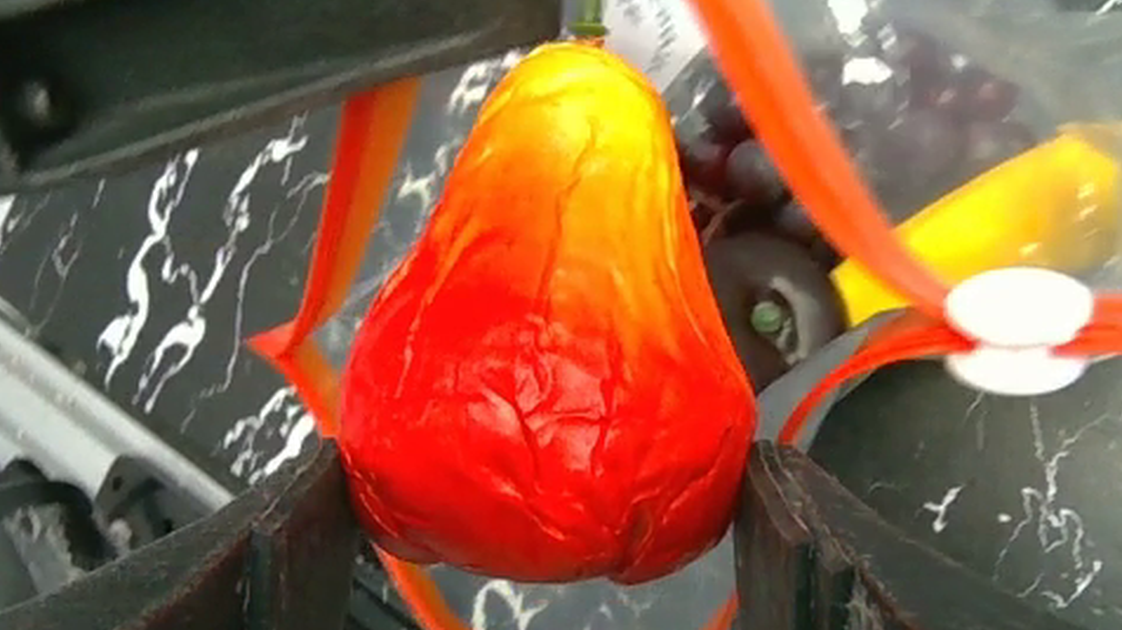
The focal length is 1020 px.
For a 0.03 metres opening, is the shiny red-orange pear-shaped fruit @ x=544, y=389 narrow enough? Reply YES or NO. NO.
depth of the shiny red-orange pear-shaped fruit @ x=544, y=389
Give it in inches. 5 inches.
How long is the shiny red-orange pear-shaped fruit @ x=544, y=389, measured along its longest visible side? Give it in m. 0.07 metres.
